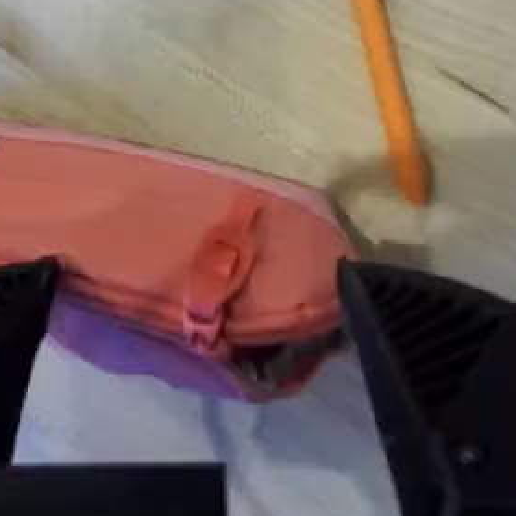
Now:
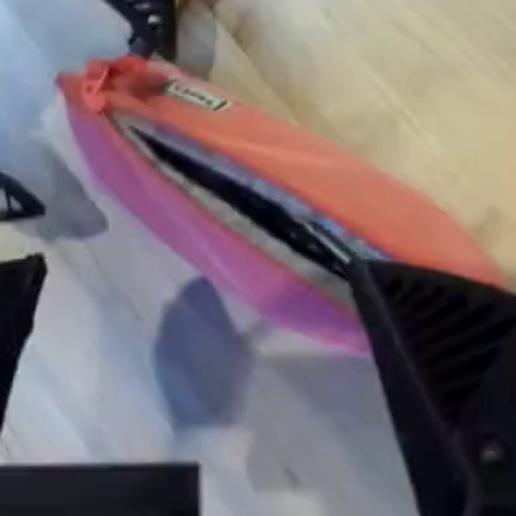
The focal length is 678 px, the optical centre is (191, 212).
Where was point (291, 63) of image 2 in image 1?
[76, 59]
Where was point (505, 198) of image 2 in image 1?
[354, 139]
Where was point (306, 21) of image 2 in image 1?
[76, 5]
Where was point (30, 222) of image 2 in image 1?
out of view
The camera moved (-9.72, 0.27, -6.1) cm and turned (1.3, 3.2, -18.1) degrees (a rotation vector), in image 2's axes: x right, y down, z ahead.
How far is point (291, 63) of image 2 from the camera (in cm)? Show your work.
Match in image 1: (76, 59)
Lens distortion: small
With the camera's turn undone = (76, 59) rotated by (-1.3, -3.2, 18.1) degrees = (89, 39)
Shift in x = 89 - 291 = -202 px
Pixels from centre = 89 - 191 = -102 px
Depth = (focal length · move right - pixels from centre · move ahead) / shift = (678 · (-9.72) - (-102) · (-6.1)) / (-202) = (-6590.16 - 622.2) / (-202) = -7212.36 / (-202) = 35.7 cm
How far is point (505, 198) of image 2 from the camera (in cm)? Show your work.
Match in image 1: (354, 139)
Lens distortion: small
With the camera's turn undone = (354, 139) rotated by (-1.3, -3.2, 18.1) degrees = (327, 203)
Shift in x = 327 - 505 = -178 px
Pixels from centre = 327 - 191 = 136 px
Depth = (focal length · move right - pixels from centre · move ahead) / shift = (678 · (-9.72) - 136 · (-6.1)) / (-178) = (-6590.16 - (-829.6)) / (-178) = -5760.56 / (-178) = 32.4 cm
